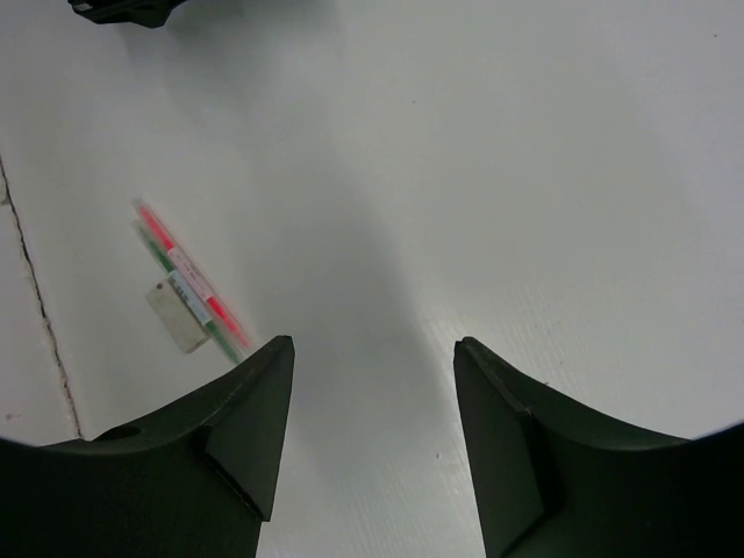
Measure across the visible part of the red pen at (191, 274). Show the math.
True size ≈ 14.5 cm
Edges: (136, 201), (247, 347)
Size in the image = sqrt((247 - 136)^2 + (347 - 201)^2) = 183 px
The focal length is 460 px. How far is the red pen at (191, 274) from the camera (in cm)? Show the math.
Distance = focal length * true size / size in the image = 460 * 14.5 / 183 = 36.4 cm
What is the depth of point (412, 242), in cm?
33.9
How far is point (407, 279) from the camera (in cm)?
33.5
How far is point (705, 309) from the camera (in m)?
0.322
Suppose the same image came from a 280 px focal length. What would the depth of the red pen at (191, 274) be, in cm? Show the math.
Distance = focal length * true size / size in the image = 280 * 14.5 / 183 = 22.2 cm
